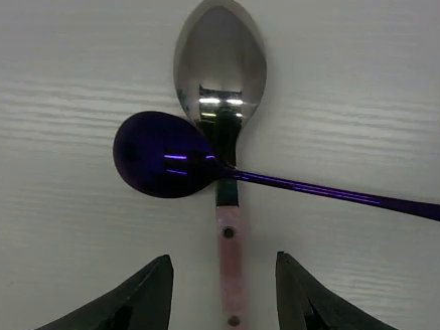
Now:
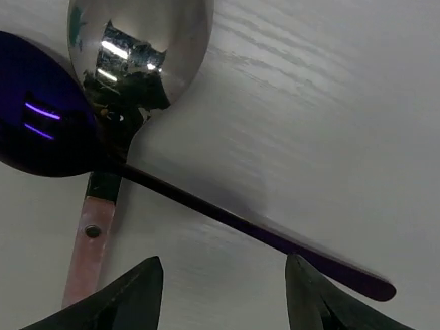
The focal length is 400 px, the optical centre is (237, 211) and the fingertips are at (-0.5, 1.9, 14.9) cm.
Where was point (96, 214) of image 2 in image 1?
[226, 217]
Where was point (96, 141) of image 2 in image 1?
[213, 163]
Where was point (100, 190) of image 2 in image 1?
[225, 198]
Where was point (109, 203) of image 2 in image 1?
[234, 206]
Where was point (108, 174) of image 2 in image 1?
[226, 182]
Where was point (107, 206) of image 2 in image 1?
[233, 209]
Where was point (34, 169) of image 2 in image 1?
[178, 196]
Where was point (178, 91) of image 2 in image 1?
[257, 110]
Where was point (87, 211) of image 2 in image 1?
[219, 217]
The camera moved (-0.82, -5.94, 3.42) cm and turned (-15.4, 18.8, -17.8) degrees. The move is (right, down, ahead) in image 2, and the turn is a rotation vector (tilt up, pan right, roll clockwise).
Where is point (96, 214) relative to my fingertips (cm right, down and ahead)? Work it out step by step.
In image 1: (226, 217)
Lens distortion: small
Corrected for the turn = (226, 217) rotated by (15.4, -18.8, 17.8) degrees = (103, 79)
Shift in y = 79 - 214 = -135 px
Pixels from centre = 79 - 211 = -132 px
Depth = (focal length · move down - pixels from centre · move ahead) / shift = (400 · (-5.94) - (-132) · 3.42) / (-135) = (-2376 - (-451.44)) / (-135) = -1924.56 / (-135) = 14.3 cm
Right of the camera = (x - centre x) · depth / focal length = (96 - 237) · 14.3 / 400 = -5.0 cm
Down from the camera = (y - centre y) · depth / focal length = (214 - 211) · 14.3 / 400 = 0.1 cm
Offset = (right, down, depth) - fingertips = (-5.0, 0.1, 14.3) - (-0.5, 1.9, 14.9) = (-4.5, -1.8, -0.6) cm
Would closing now pinch that exact spot? maybe
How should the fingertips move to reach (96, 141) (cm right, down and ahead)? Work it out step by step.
In image 1: (213, 163)
Lens distortion: small
Corrected for the turn = (213, 163) rotated by (15.4, -18.8, 17.8) degrees = (105, 12)
Shift in y = 12 - 141 = -129 px
Pixels from centre = 12 - 211 = -199 px
Depth = (focal length · move down - pixels from centre · move ahead) / shift = (400 · (-5.94) - (-199) · 3.42) / (-129) = (-2376 - (-680.58)) / (-129) = -1695.42 / (-129) = 13.1 cm
Right of the camera = (x - centre x) · depth / focal length = (96 - 237) · 13.1 / 400 = -4.6 cm
Down from the camera = (y - centre y) · depth / focal length = (141 - 211) · 13.1 / 400 = -2.3 cm
Offset = (right, down, depth) - fingertips = (-4.6, -2.3, 13.1) - (-0.5, 1.9, 14.9) = (-4.1, -4.2, -1.8) cm
Would closing now pinch that exact spot? no
